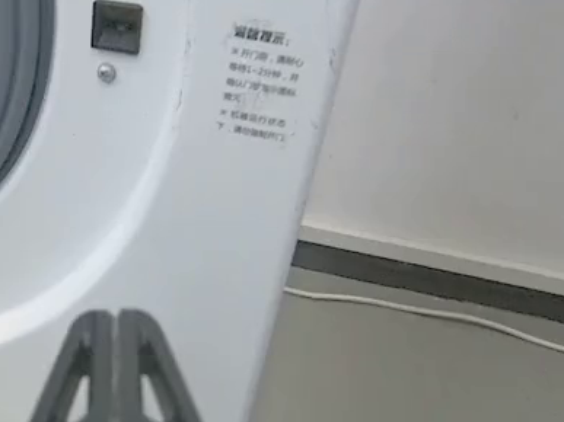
(1) Which object, point (430, 88) or point (5, 153), has more distance to the camera?
Solution: point (430, 88)
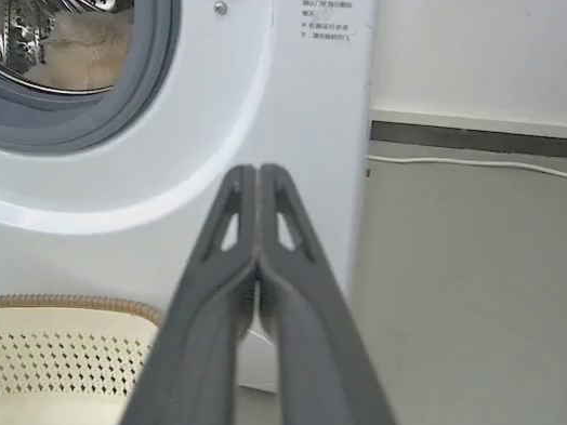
(2) Which object, point (449, 349) or point (139, 38), has more distance to the camera?
Solution: point (449, 349)
